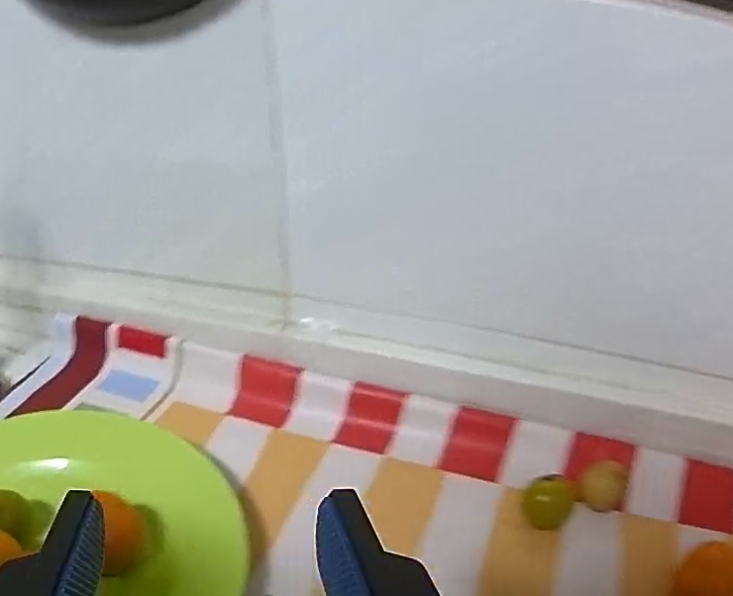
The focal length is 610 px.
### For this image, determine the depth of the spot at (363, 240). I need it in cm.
34.6 cm.

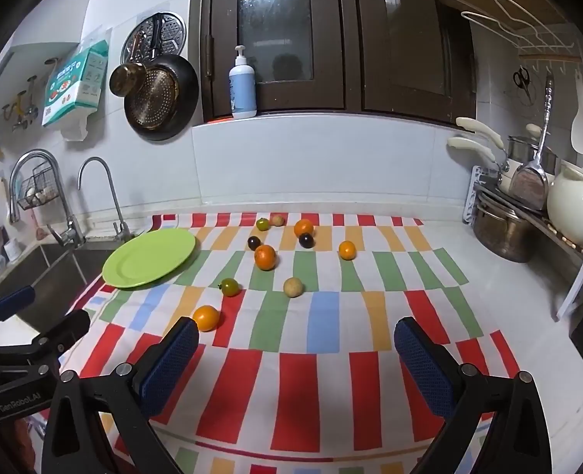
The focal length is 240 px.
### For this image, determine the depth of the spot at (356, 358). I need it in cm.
23.9 cm.

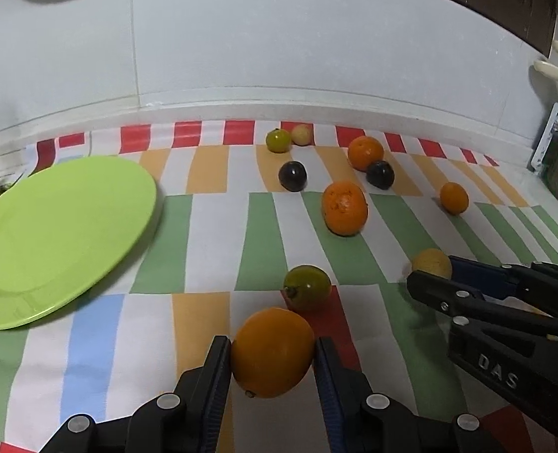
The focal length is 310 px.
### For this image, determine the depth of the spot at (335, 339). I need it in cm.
16.9 cm.

